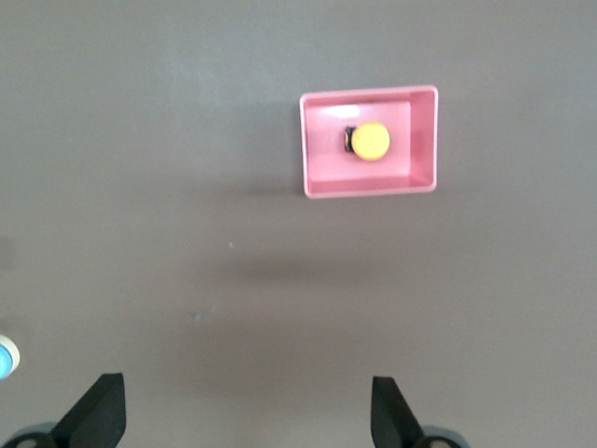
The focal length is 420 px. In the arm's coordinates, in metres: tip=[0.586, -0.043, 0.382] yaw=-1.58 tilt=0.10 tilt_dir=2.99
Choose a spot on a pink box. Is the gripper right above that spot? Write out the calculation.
Pink box: at (334, 172)
Where the gripper would land: (272, 215)
Offset right in the picture ≈ 0.077 m
Offset up in the picture ≈ 0.056 m
Picture right, in the arm's axes = (cos(yaw), sin(yaw)) = (cos(-1.58), sin(-1.58)) = (-0.009, -1.000)
Picture up, in the arm's axes = (-sin(yaw), cos(yaw)) = (1.000, -0.009)
Move = offset right · picture right + offset up · picture up = 0.077 · (-0.009, -1.000) + 0.056 · (1.000, -0.009) = (0.055, -0.078) m
Goal = tip + move = (0.586, -0.043) + (0.055, -0.078) = (0.641, -0.121) m
Length of the move = √(0.055² + (-0.078)²) = 0.095 m
Lined up (within 0.02 m)? 0.095 ≥ 0.02, so no
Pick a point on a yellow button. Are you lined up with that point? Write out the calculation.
Yellow button: at (370, 140)
Where the gripper would land: (272, 215)
Offset right in the picture ≈ 0.104 m
Offset up in the picture ≈ 0.094 m
Picture right, in the arm's axes = (cos(yaw), sin(yaw)) = (cos(-1.58), sin(-1.58)) = (-0.009, -1.000)
Picture up, in the arm's axes = (-sin(yaw), cos(yaw)) = (1.000, -0.009)
Move = offset right · picture right + offset up · picture up = 0.104 · (-0.009, -1.000) + 0.094 · (1.000, -0.009) = (0.093, -0.105) m
Goal = tip + move = (0.586, -0.043) + (0.093, -0.105) = (0.679, -0.148) m
Length of the move = √(0.093² + (-0.105)²) = 0.140 m
Lined up (within 0.02 m)? 0.140 ≥ 0.02, so no
